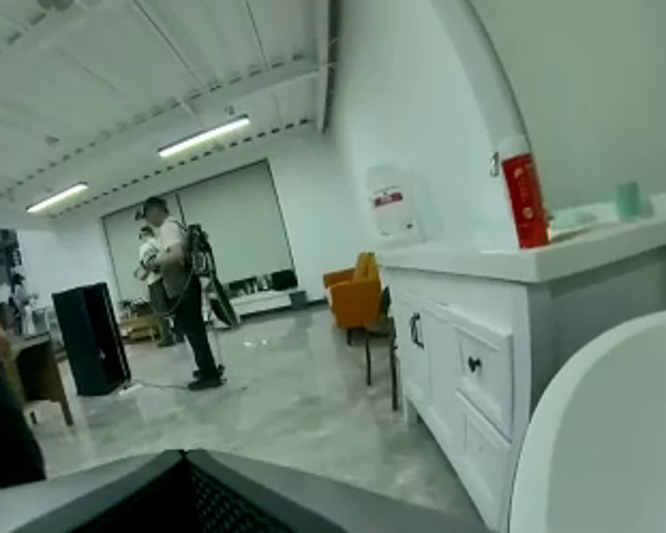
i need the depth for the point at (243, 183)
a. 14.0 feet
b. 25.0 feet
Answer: a.
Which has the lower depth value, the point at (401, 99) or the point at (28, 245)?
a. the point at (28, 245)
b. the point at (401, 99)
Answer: b.
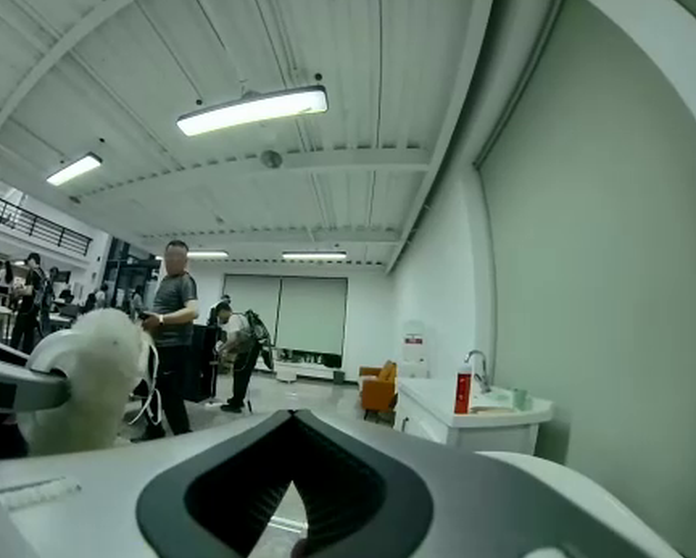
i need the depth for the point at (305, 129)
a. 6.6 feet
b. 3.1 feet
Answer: a.
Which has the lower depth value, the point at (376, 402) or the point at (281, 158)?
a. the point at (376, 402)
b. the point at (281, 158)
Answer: b.
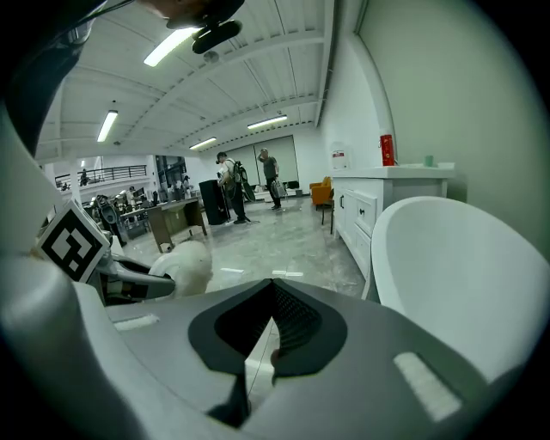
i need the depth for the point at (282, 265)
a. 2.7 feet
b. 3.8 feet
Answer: b.
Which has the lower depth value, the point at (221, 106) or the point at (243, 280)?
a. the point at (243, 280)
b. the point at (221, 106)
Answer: a.
